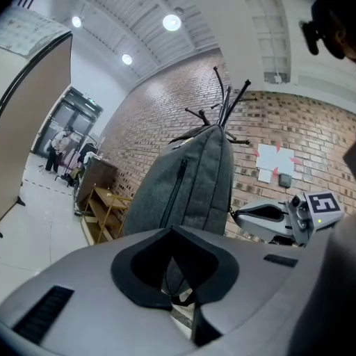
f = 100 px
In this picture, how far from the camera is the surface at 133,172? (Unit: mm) 1410 mm
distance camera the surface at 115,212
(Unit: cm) 122.9 cm
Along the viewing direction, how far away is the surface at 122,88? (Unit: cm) 325.3 cm
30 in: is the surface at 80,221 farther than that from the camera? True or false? true
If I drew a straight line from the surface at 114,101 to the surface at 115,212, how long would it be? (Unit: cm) 447.5 cm
